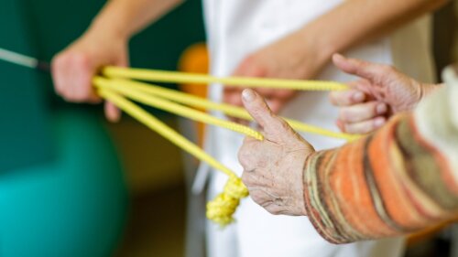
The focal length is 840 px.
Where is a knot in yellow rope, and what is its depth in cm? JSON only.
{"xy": [226, 202], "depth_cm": 77.3}
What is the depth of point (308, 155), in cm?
66.5
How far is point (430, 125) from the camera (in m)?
0.59
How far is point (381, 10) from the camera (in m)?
0.88
